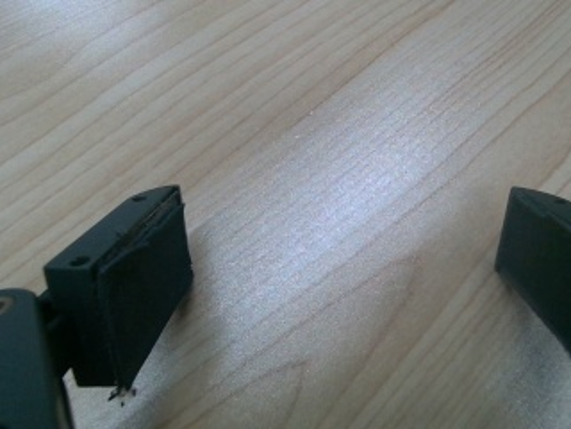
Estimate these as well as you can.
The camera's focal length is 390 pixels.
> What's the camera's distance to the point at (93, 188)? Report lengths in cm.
About 11.5 centimetres.
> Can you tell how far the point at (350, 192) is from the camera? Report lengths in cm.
It's roughly 11.0 centimetres from the lens.
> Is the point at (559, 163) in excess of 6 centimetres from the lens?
yes
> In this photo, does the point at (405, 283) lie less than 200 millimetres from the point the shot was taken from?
yes
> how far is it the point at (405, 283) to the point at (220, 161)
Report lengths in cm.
My estimate is 6.3 centimetres.
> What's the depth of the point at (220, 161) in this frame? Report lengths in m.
The depth is 0.117 metres.
